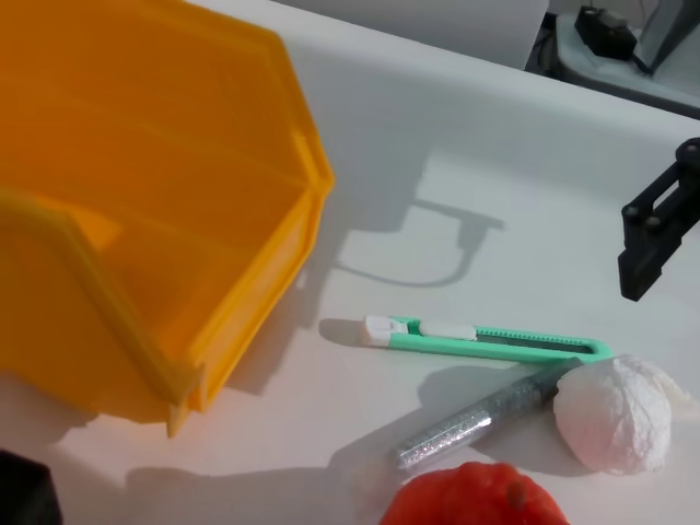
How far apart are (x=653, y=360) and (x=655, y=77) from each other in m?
1.604

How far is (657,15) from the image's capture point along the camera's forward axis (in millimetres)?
1745

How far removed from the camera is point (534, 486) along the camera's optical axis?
0.207m

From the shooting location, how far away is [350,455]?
0.916ft

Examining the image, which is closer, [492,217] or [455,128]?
[492,217]

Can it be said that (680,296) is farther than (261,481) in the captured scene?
Yes

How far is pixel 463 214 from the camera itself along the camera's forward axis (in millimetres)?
410

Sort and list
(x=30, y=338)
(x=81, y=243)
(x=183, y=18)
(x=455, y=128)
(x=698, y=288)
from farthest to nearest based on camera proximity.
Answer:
1. (x=455, y=128)
2. (x=698, y=288)
3. (x=183, y=18)
4. (x=30, y=338)
5. (x=81, y=243)

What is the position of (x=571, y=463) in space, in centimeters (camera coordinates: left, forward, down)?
(-10.0, 29.5, 8.7)

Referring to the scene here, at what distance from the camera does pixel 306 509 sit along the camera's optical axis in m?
0.260

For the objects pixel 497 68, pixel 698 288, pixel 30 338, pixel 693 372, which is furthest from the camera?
pixel 497 68

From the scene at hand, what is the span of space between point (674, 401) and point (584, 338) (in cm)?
5.5

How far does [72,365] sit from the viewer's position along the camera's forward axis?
23.8 cm

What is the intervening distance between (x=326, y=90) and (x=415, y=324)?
231 millimetres

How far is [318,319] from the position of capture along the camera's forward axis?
0.330m

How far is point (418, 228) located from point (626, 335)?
4.99 inches

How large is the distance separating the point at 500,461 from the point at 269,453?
99mm

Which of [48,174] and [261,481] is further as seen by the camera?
[48,174]

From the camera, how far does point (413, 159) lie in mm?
444

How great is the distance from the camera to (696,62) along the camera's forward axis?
66.05 inches

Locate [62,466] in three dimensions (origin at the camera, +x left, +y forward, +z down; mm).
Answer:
(106, 256, 77)

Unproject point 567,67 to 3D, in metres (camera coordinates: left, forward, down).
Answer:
(-0.569, 1.706, -0.504)

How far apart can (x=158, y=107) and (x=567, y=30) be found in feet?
5.911
